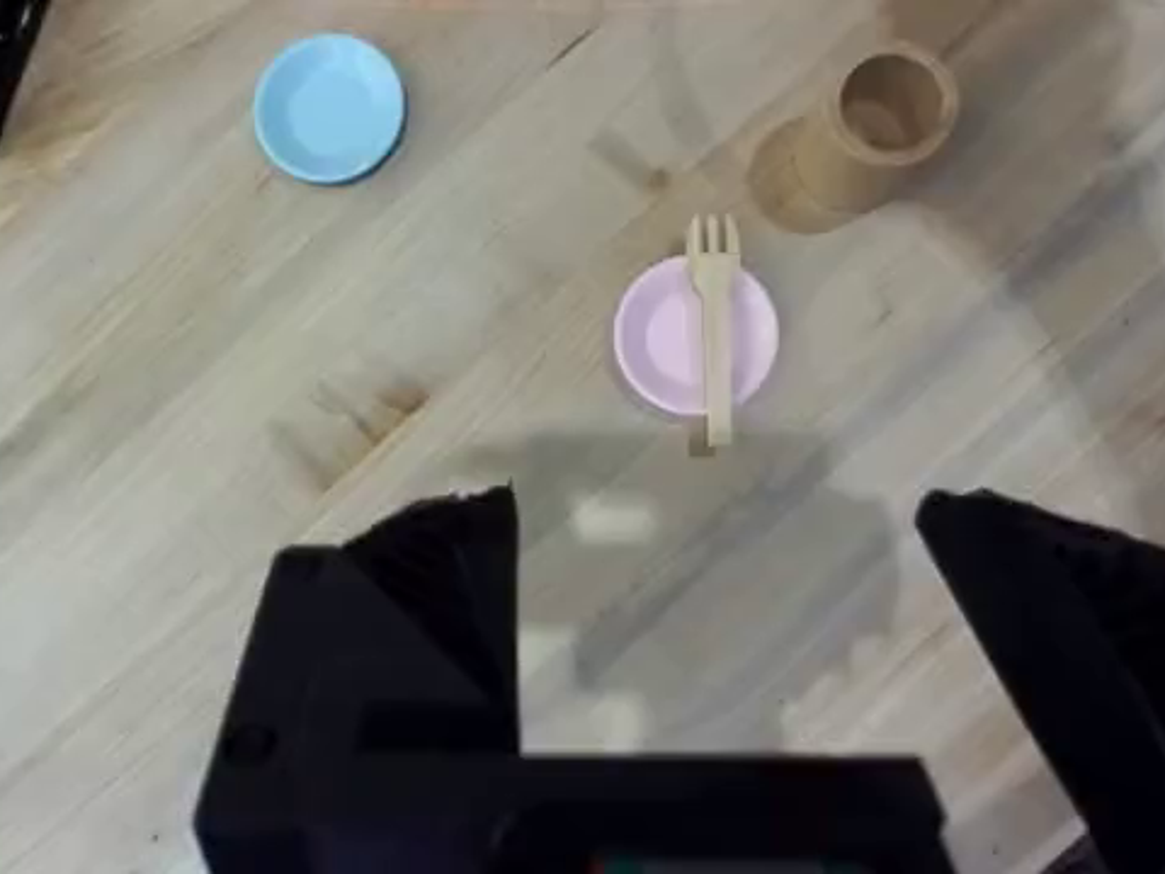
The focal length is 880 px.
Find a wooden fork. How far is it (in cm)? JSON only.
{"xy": [712, 326], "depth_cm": 43.0}
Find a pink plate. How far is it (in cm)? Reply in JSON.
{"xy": [666, 341], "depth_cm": 43.9}
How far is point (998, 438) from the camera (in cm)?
42.8
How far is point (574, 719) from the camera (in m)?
0.431
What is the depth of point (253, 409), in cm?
45.7
